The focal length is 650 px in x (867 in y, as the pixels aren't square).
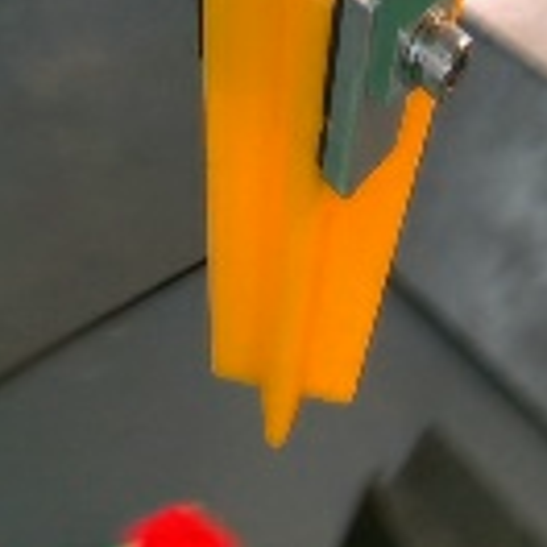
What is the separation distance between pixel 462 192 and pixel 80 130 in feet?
1.139

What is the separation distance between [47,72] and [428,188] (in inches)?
13.94

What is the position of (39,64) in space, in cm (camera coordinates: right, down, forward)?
(-16.8, -11.3, 45.3)

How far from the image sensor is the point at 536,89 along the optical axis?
23.98 inches

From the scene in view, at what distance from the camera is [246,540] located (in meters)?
0.421

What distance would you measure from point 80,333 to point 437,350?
304 millimetres

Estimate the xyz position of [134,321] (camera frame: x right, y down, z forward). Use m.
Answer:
(-0.108, 0.027, 0.502)

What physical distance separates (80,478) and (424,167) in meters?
0.383

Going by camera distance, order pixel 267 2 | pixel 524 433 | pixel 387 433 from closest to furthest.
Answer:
pixel 267 2 → pixel 387 433 → pixel 524 433

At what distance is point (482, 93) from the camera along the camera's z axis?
2.042 ft

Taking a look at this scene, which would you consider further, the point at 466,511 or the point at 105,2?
the point at 105,2

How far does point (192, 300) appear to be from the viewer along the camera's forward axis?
532 millimetres

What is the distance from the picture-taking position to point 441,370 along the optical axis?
567 millimetres

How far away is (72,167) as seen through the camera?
1.540 ft

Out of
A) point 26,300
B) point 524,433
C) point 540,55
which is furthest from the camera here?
point 540,55

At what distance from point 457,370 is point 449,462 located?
0.394 ft

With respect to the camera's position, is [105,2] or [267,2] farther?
[105,2]

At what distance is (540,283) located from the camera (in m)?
0.574

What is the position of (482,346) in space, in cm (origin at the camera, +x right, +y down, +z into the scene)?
(18.2, 4.7, 57.8)

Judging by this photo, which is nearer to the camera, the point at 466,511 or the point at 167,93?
the point at 466,511

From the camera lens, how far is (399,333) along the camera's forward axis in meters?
0.580

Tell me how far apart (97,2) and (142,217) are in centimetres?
13.0

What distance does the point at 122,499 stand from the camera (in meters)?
0.412
